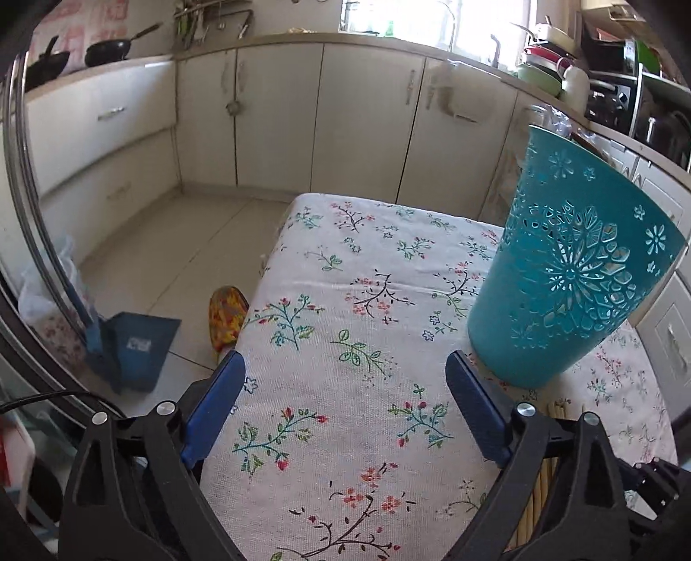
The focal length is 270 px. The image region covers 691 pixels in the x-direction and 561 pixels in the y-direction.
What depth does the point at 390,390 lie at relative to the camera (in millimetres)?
154

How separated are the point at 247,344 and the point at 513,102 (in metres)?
1.154

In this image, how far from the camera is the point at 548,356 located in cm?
12.9

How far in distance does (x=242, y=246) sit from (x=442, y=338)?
88.7 cm

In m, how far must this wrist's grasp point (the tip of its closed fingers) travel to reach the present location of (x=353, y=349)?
0.044

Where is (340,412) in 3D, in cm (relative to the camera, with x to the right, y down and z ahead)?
(-0.2, 7.5, 13.9)

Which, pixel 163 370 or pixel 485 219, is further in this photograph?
pixel 485 219

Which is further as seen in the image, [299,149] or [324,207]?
[299,149]

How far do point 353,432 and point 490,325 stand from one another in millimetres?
117

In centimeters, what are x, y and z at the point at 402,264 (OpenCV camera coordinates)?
(5.6, -1.5, 24.7)

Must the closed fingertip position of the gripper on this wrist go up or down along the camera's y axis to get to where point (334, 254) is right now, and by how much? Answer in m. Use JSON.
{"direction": "up", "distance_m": 0.058}

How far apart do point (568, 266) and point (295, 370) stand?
16.8 centimetres

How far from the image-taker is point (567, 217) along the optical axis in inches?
3.74

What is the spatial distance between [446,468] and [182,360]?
2.149 feet

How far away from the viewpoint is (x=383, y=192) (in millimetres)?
1088

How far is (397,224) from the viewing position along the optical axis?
11.87 inches

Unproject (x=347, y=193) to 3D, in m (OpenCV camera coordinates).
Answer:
(0.018, -0.383, 1.122)

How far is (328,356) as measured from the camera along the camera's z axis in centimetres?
16.6

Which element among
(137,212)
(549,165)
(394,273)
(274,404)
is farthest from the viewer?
(137,212)

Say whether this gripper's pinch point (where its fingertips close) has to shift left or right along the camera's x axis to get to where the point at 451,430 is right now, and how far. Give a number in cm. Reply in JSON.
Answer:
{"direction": "right", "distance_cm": 6.7}

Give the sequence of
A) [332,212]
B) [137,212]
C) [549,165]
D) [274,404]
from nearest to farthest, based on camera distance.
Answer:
[549,165] → [274,404] → [332,212] → [137,212]

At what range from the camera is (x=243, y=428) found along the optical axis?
0.121 m

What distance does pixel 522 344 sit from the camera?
0.465 feet

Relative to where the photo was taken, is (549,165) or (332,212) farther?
(332,212)

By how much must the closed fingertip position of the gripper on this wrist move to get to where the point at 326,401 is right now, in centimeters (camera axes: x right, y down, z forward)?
(-1.0, 3.5, 1.2)

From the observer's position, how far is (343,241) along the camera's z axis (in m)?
0.260

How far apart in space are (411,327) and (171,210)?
132.2 cm
